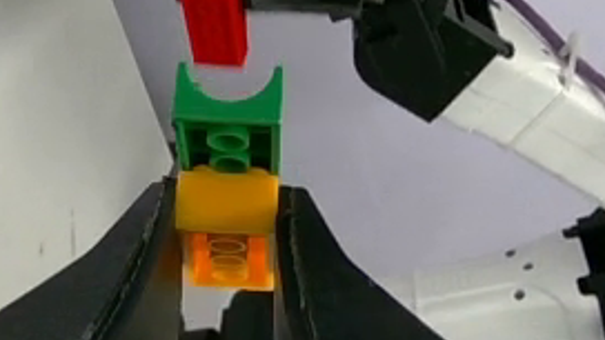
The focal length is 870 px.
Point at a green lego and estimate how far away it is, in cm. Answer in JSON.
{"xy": [232, 136], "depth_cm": 12.8}
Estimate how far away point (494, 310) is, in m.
0.56
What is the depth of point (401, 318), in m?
0.09
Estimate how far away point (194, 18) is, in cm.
26.4
